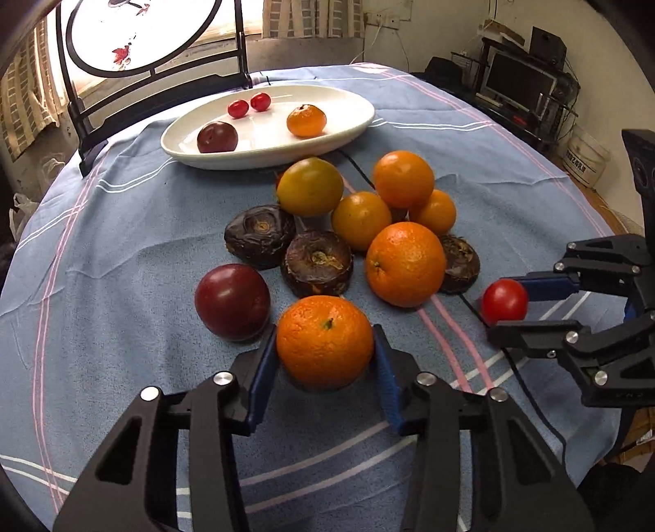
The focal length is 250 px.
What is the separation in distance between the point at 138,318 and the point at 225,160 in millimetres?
135

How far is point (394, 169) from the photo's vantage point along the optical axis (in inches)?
5.34

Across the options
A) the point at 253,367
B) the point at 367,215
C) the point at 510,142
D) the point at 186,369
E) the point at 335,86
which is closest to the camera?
the point at 253,367

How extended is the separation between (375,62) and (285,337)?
4.528 ft

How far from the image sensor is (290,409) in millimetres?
105

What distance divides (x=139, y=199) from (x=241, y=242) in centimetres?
16.1

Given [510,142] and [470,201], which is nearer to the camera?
[470,201]

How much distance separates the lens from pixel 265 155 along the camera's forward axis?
18.0 cm

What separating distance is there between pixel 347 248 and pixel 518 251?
0.15 metres

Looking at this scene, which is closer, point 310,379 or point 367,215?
point 310,379

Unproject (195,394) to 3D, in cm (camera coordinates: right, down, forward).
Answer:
(-4.2, 4.0, 6.6)

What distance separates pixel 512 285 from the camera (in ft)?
0.37

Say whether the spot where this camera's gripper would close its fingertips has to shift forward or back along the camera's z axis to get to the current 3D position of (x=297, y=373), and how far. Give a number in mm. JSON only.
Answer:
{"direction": "back", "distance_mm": 33}

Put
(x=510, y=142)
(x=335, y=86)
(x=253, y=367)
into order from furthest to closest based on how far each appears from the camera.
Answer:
(x=335, y=86)
(x=510, y=142)
(x=253, y=367)

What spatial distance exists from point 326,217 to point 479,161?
0.23 meters

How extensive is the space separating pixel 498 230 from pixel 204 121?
0.38 meters

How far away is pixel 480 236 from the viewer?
0.576 ft

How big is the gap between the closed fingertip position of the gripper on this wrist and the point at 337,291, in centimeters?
2.5

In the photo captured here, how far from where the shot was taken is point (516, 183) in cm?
23.4

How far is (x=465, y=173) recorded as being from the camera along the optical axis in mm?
232

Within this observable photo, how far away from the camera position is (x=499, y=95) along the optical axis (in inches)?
36.63

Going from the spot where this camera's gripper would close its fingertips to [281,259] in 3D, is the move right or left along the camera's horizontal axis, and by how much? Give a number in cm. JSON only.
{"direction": "left", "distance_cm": 2.5}

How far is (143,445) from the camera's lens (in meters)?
0.04

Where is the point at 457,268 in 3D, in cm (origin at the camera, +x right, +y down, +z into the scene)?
(7.8, -0.1, 13.4)

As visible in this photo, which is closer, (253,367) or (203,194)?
(253,367)

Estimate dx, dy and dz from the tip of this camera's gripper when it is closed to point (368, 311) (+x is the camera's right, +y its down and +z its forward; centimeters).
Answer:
(2.5, -1.1, 0.7)

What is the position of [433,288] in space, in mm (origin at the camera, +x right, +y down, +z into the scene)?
(56, 10, 120)
